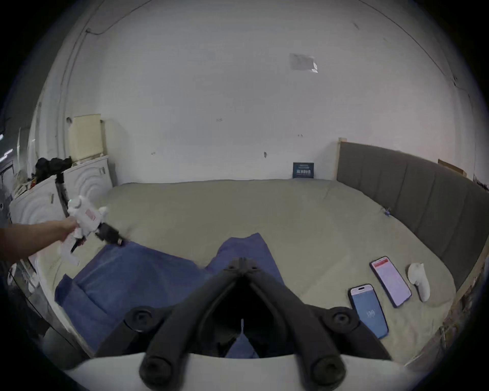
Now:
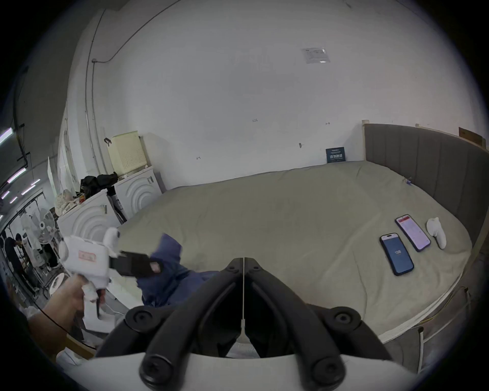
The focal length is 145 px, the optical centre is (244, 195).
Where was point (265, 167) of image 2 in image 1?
[223, 174]
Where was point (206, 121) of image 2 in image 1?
[168, 113]
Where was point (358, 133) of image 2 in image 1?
[333, 150]
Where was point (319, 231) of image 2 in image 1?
hidden
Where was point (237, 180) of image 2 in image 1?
[188, 184]
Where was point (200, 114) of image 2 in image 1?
[164, 105]
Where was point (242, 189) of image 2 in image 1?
[188, 197]
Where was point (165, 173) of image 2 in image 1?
[119, 165]
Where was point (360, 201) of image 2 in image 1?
[326, 234]
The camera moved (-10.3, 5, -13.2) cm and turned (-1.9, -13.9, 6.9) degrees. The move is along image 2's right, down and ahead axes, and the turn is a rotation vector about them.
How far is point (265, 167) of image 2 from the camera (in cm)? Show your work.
Same point in image 1: (223, 174)
Lens distortion: small
Without the rotation = (223, 174) rotated by (1.9, 13.9, -6.9) degrees = (256, 170)
Parallax in x = 256 − 265 = -9 px, too small to triangulate
Depth ≈ 127.3 cm
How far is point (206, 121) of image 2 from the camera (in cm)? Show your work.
Same point in image 1: (168, 113)
Lens distortion: too large to triangulate
Depth ≈ 121.0 cm
